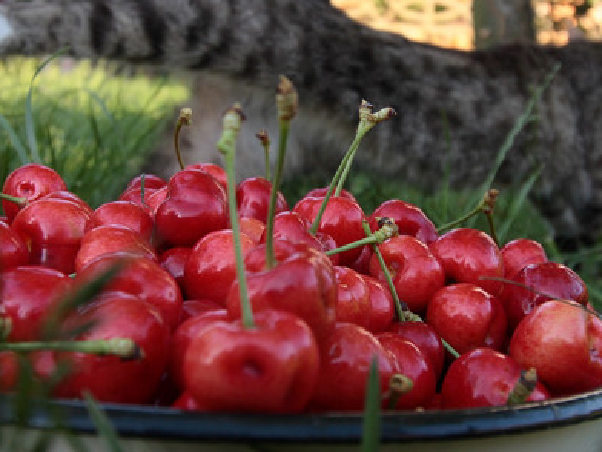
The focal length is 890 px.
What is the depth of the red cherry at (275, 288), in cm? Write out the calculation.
Opposite edges: (226, 296), (337, 296)
True span ~ 2.0 cm
Span in pixels = 337 - 226 = 111 px
Depth = focal length * true span / span in pixels = 890 * 2.0 / 111 = 16.0 cm
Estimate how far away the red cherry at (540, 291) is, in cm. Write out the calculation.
Opposite edges: (502, 303), (581, 278)
True span ~ 2.0 cm
Span in pixels = sqrt((581 - 502)**2 + (303 - 278)**2) = 83 px
Depth = focal length * true span / span in pixels = 890 * 2.0 / 83 = 21.4 cm
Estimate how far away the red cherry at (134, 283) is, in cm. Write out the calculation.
Opposite edges: (78, 269), (181, 321)
True span ~ 2.2 cm
Span in pixels = sqrt((181 - 78)**2 + (321 - 269)**2) = 115 px
Depth = focal length * true span / span in pixels = 890 * 2.2 / 115 = 17.0 cm
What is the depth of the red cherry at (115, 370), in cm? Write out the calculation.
Opposite edges: (67, 356), (168, 356)
True span ~ 1.7 cm
Span in pixels = 168 - 67 = 101 px
Depth = focal length * true span / span in pixels = 890 * 1.7 / 101 = 15.0 cm
